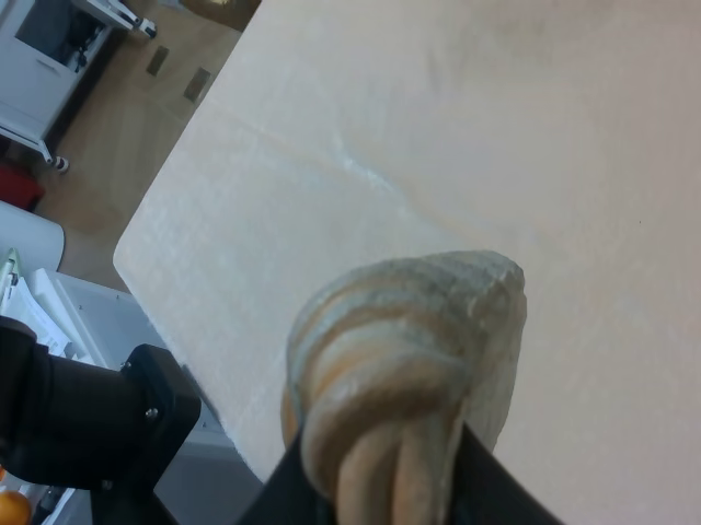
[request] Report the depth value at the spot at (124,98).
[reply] 2.9 meters
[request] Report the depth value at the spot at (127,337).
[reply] 1.6 meters
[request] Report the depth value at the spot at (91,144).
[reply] 2.9 meters
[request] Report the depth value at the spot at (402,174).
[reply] 0.5 meters
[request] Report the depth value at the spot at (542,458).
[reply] 0.4 meters
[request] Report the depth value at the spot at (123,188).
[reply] 2.6 meters
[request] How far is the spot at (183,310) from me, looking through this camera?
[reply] 0.6 meters
